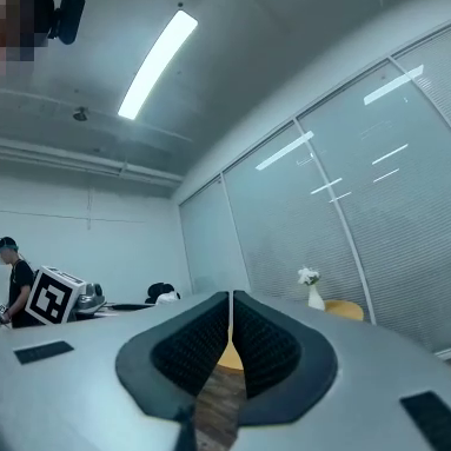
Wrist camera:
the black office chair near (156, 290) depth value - 1.96 metres
